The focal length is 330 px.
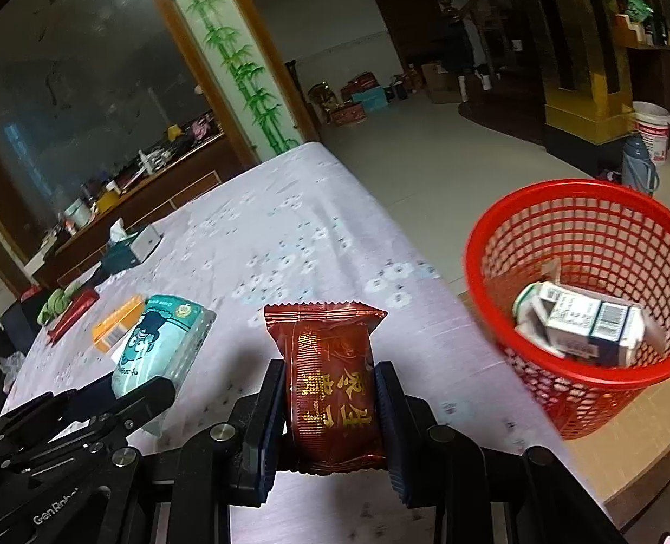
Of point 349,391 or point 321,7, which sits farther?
point 321,7

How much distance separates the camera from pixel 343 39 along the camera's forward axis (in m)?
3.720

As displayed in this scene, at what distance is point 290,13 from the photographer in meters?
3.404

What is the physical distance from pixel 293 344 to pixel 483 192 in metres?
1.853

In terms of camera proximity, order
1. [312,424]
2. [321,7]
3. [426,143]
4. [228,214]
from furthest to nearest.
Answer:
1. [321,7]
2. [426,143]
3. [228,214]
4. [312,424]

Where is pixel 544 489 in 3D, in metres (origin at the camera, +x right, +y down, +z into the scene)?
(0.046, 0.047, 0.050)

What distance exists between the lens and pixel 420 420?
81mm

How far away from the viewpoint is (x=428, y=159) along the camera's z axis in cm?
225.3

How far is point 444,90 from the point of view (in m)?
3.054

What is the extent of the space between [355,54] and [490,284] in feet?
15.337

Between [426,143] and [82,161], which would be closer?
[82,161]

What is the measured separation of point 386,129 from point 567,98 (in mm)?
2006

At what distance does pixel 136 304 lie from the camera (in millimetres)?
424

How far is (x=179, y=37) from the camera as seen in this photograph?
2.810 ft

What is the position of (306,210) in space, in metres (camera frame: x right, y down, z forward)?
(-0.040, -0.089, 0.471)

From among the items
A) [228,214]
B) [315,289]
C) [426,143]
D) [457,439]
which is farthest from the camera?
[426,143]

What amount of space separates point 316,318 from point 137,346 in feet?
0.385

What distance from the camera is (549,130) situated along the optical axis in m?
1.625

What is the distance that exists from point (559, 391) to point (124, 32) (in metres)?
1.563

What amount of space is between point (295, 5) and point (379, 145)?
8.574 ft

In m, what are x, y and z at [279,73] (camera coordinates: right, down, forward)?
(-0.193, -0.713, 1.028)

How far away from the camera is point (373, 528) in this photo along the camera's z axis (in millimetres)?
133
